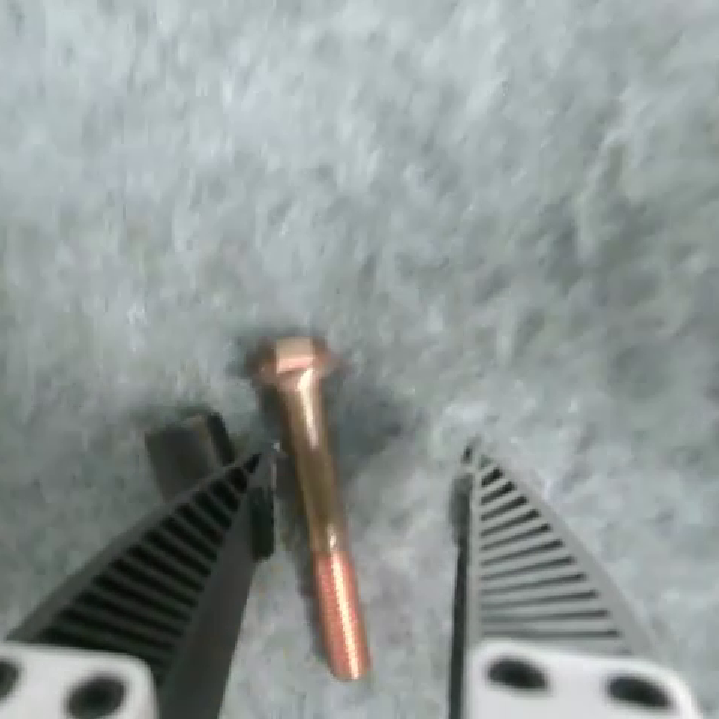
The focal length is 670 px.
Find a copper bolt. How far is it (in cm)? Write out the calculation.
Pixel: (310, 495)
Edge pixels: (286, 337), (367, 662)
Apparent size = sqrt((367 - 286)^2 + (662 - 337)^2) = 335 px
True size ≈ 7.0 cm
Distance = focal length * true size / apparent size = 670 * 7.0 / 335 = 14.0 cm
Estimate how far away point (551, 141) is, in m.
0.143
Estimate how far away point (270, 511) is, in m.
0.121
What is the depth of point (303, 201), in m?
0.153
